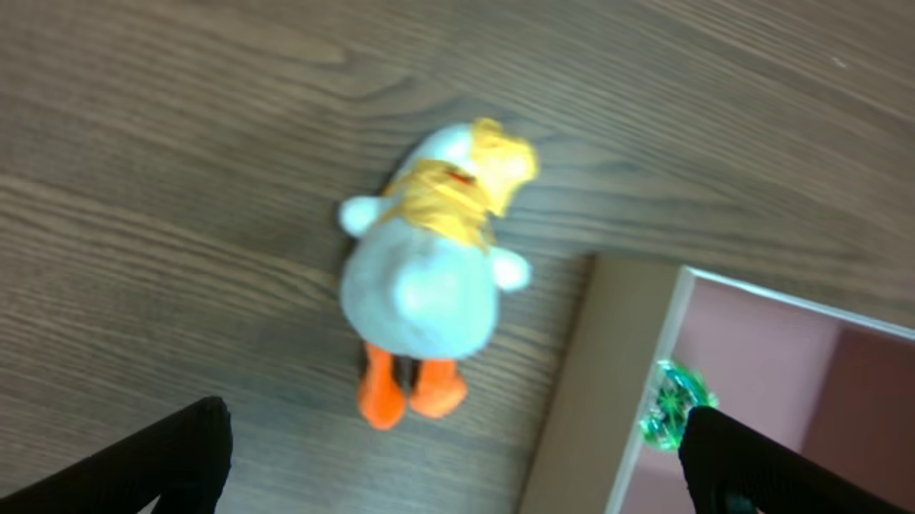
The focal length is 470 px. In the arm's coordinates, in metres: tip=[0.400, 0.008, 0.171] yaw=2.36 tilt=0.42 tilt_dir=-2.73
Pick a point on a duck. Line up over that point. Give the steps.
Duck: pixel (431, 271)
Going straight down, the gripper lands at: (417, 319)
Error right in the picture ~ 0.006 m
Error up in the picture ~ 0.020 m
Picture right, in the arm's axes = (cos(yaw), sin(yaw)) = (cos(2.36), sin(2.36)) = (-0.710, 0.704)
Picture up, in the arm's axes = (-sin(yaw), cos(yaw)) = (-0.704, -0.710)
Move = error right * picture right + error up * picture up = 0.006 * (-0.710, 0.704) + 0.020 * (-0.704, -0.710) = (-0.018, -0.010) m
Goal = tip + move = (0.400, 0.008) + (-0.018, -0.010) = (0.382, -0.002) m
Distance to move = sqrt((-0.018)**2 + (-0.010)**2) = 0.021 m
Lined up before the move (within 0.02 m)? 0.021 >= 0.02, so no
